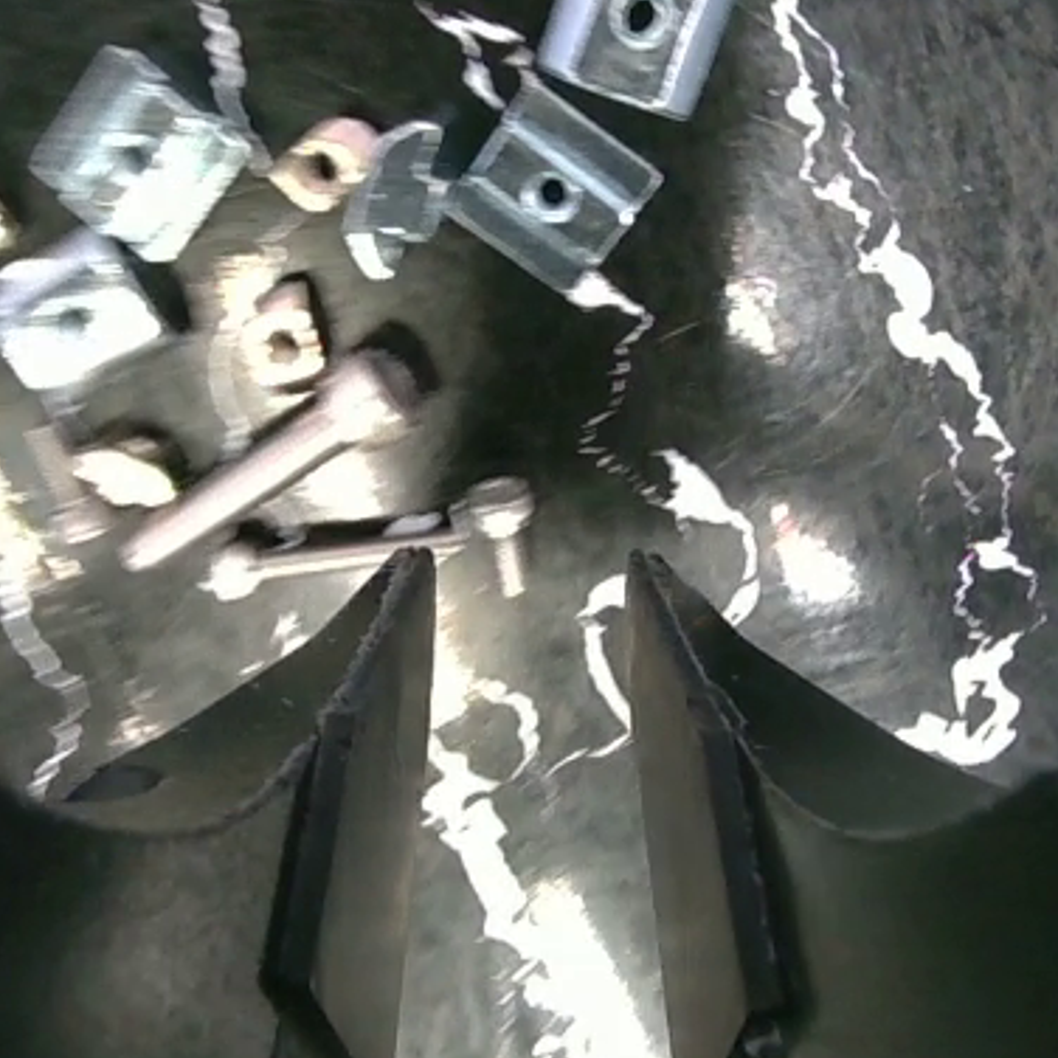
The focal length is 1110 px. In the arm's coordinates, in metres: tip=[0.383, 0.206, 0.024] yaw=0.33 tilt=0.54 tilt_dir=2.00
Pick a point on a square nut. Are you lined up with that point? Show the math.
Square nut: at (645, 1)
Going straight down, the gripper lands at: (533, 537)
Gap right in the picture ≈ 0.015 m
Gap up in the picture ≈ 0.073 m
Picture right, in the arm's axes = (cos(yaw), sin(yaw)) = (cos(0.33), sin(0.33)) = (0.946, 0.324)
Picture up, in the arm's axes = (-sin(yaw), cos(yaw)) = (-0.324, 0.946)
Move = gap right × picture right + gap up × picture up = 0.015 × (0.946, 0.324) + 0.073 × (-0.324, 0.946) = (-0.009, 0.074) m
Target = tip + move = (0.383, 0.206) + (-0.009, 0.074) = (0.374, 0.280) m
Length of the move = √((-0.009)² + 0.074²) = 0.075 m
Lined up (within 0.02 m)? 0.075 ≥ 0.02, so no
